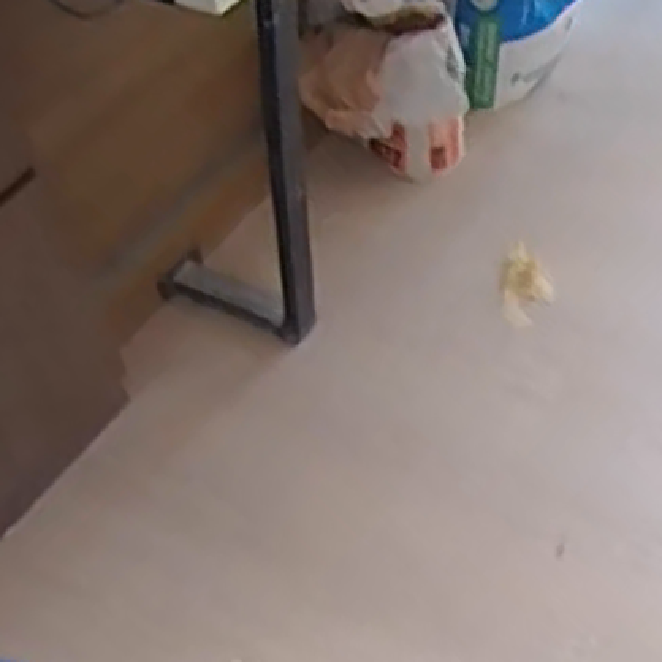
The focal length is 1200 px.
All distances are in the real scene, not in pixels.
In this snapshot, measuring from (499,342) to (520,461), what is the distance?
0.24 metres

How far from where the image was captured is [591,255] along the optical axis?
2080 millimetres

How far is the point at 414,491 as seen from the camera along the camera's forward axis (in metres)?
1.78

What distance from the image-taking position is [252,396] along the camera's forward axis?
193.1 cm

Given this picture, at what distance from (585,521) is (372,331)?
49.3 cm

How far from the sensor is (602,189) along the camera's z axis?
215.3cm

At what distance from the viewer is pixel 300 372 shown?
1.95 metres

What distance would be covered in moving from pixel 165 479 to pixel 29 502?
23.3 centimetres

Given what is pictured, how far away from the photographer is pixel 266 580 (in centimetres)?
171.6

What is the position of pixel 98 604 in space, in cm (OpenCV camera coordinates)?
(-32.4, 38.8, 173.5)

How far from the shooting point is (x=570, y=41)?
2321mm

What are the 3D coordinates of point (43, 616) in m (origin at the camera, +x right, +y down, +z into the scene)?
(-0.399, 0.403, 1.733)

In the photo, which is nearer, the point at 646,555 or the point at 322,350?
the point at 646,555

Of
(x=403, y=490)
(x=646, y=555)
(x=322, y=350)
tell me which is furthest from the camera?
(x=322, y=350)

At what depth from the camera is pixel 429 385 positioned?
191.3 cm

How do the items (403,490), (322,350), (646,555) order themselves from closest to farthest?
1. (646,555)
2. (403,490)
3. (322,350)

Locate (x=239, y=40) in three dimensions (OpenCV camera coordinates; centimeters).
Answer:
(-13.9, -45.7, 194.4)

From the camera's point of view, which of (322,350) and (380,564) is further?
(322,350)

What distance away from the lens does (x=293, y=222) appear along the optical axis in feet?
5.93

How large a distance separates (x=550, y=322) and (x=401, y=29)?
0.54 m

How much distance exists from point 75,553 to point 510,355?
735 mm

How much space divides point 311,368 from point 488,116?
0.64 metres
